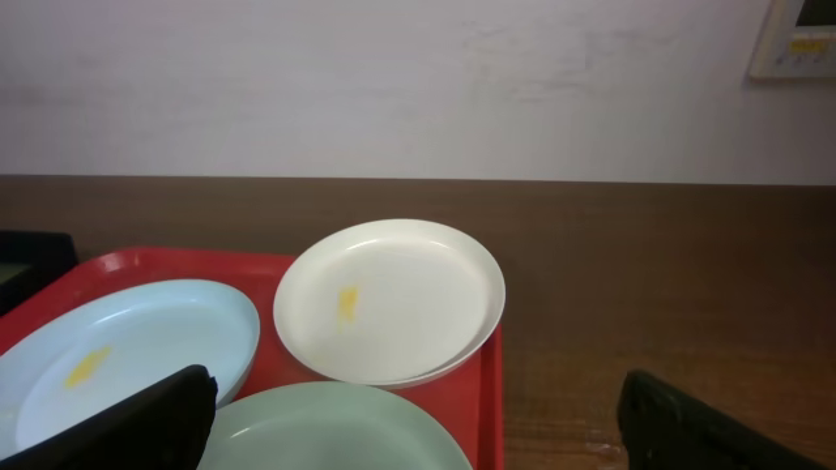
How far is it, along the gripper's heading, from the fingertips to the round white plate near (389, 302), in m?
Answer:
About 0.233 meters.
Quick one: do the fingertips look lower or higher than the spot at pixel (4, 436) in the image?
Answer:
In the image, the fingertips appear higher than the spot at pixel (4, 436).
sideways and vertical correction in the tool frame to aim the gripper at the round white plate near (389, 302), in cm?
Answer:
It's 2.2 centimeters left and 13.2 centimeters down.
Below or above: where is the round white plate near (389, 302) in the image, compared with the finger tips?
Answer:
The round white plate near (389, 302) appears above the finger tips in the image.
